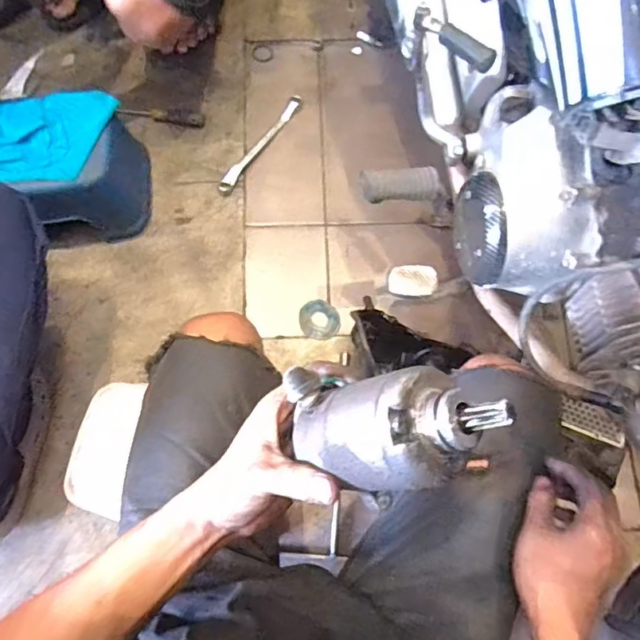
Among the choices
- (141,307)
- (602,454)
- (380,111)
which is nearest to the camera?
(602,454)

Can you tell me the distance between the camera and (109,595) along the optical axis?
35.7 centimetres

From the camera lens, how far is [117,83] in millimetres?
1039

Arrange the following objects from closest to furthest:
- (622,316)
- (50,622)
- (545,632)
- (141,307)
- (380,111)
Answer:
(50,622) → (545,632) → (622,316) → (141,307) → (380,111)

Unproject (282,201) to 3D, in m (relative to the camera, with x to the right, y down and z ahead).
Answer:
(-0.068, -0.217, 0.959)

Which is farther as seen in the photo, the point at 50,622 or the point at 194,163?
the point at 194,163

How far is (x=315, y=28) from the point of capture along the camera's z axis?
42.29 inches

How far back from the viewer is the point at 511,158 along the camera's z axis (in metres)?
0.56

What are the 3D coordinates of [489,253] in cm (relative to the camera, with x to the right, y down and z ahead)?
(17.9, -7.0, 55.1)

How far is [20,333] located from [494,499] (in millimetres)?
564

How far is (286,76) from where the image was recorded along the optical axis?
103.7cm

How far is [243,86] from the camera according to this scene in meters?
1.02

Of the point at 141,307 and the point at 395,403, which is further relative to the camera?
the point at 141,307

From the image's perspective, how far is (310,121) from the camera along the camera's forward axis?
101.8cm

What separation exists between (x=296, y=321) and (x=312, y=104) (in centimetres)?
44.6

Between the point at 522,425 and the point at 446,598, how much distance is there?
16.9 centimetres

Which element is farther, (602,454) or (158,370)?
(602,454)

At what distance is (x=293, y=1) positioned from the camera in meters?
1.10

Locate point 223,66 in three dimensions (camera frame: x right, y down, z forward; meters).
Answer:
(-0.192, -0.503, 1.033)

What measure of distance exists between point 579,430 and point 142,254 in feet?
2.60

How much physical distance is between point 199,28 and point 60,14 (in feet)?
0.89

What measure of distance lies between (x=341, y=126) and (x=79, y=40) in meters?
0.54

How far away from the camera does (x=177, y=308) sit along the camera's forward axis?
0.90 metres
